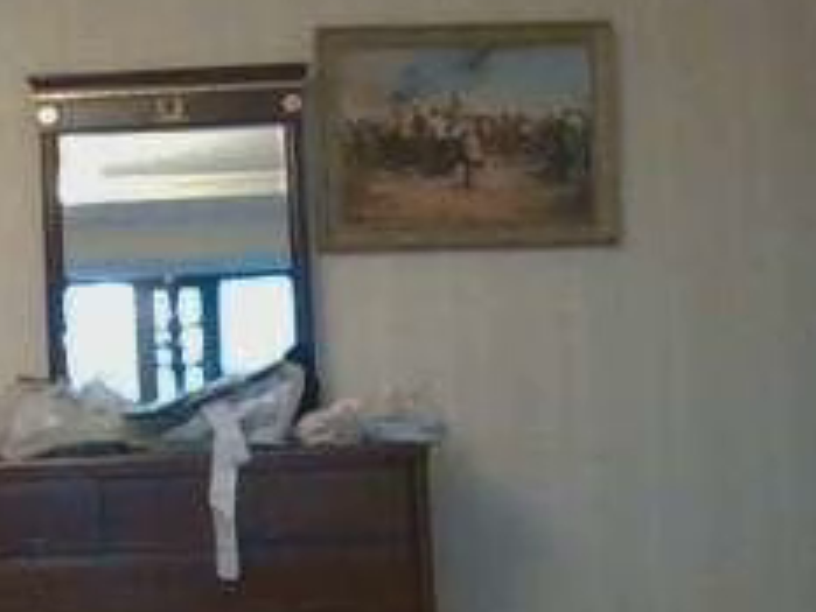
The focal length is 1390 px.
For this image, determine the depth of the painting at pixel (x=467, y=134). 12.3 ft.
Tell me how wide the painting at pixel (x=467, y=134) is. 2.7 ft.
